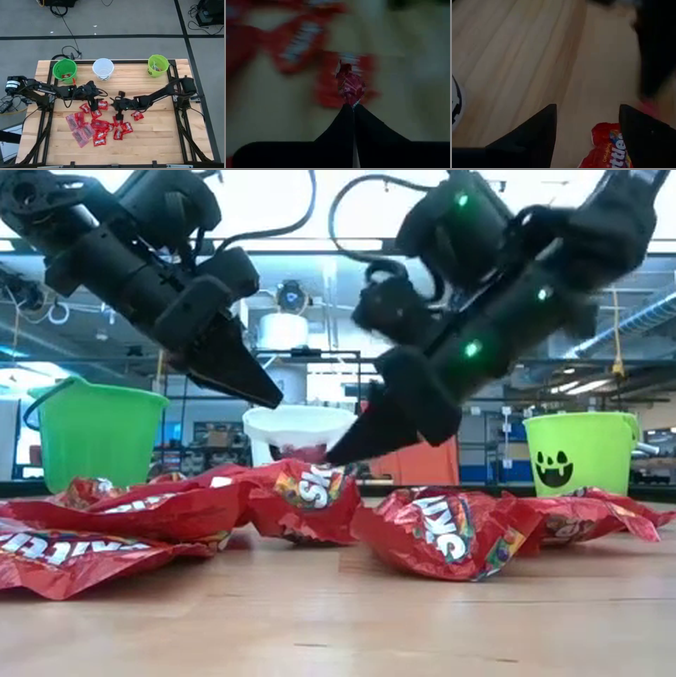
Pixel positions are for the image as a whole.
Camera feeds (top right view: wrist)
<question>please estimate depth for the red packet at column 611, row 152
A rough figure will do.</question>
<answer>17 cm.</answer>
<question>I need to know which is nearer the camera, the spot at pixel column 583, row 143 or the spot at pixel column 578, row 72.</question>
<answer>The spot at pixel column 583, row 143.</answer>
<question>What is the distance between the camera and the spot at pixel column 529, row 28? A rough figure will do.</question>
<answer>30 cm.</answer>
